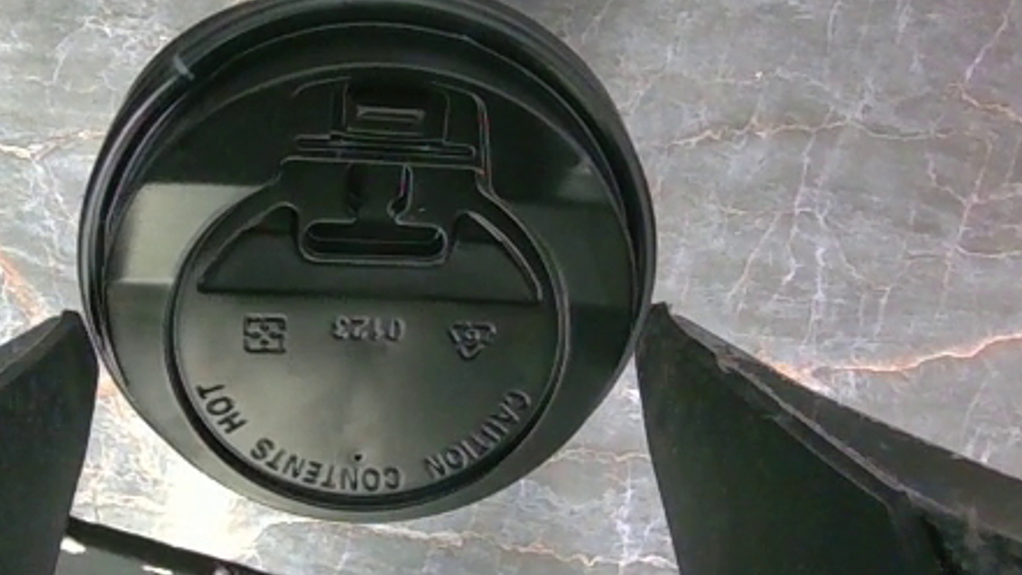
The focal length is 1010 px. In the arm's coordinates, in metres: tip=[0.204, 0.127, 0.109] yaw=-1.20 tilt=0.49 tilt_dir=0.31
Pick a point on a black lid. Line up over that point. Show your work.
Black lid: pixel (369, 214)
Where the gripper would land: (364, 335)
Offset right in the image: about 0.001 m
Offset up in the image: about 0.020 m
Image right, in the arm's axes = (cos(yaw), sin(yaw)) = (cos(-1.20), sin(-1.20)) = (0.362, -0.932)
Image up, in the arm's axes = (-sin(yaw), cos(yaw)) = (0.932, 0.362)
Move = offset right * image right + offset up * image up = 0.001 * (0.362, -0.932) + 0.020 * (0.932, 0.362) = (0.019, 0.006) m
Goal = tip + move = (0.204, 0.127) + (0.019, 0.006) = (0.223, 0.133) m
Distance to move = sqrt(0.019^2 + 0.006^2) = 0.01992 m
Lined up already (within 0.02 m)? 0.01992 < 0.02, so yes
